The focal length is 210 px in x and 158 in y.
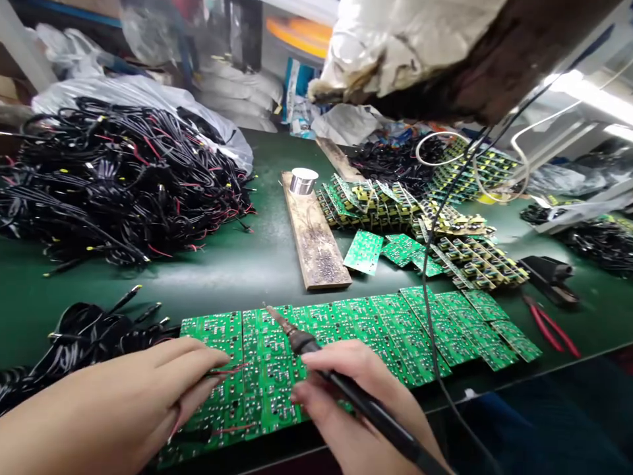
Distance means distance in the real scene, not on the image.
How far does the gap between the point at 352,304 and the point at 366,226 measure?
25.7 cm

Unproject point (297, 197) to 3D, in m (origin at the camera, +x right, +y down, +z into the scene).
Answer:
(-0.048, -0.136, 0.536)

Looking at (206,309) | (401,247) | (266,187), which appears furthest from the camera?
(266,187)

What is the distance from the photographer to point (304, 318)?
0.28 meters

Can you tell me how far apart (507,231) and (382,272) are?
26.86 inches

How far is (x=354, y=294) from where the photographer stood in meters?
0.38

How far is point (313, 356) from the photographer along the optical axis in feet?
0.51

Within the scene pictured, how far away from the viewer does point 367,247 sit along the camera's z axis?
17.22 inches

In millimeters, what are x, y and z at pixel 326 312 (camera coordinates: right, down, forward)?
(15, 144, 297)

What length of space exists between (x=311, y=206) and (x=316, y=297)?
11.43 inches

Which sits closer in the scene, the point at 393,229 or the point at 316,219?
the point at 316,219

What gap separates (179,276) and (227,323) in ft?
0.43

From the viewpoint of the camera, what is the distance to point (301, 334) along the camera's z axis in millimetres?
188

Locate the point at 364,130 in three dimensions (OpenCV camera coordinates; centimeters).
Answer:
(51.0, -150.1, 221.6)

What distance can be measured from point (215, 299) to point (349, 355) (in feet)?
0.76

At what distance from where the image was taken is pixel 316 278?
13.60 inches

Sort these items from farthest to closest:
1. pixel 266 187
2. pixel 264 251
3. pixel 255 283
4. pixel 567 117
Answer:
pixel 567 117 → pixel 266 187 → pixel 264 251 → pixel 255 283

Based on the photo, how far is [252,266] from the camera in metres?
0.36

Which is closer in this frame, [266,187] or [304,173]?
[304,173]

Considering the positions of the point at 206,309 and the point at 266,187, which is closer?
the point at 206,309

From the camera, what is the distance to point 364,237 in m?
0.46

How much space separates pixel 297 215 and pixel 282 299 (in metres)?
0.25

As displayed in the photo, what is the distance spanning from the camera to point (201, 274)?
33.1cm
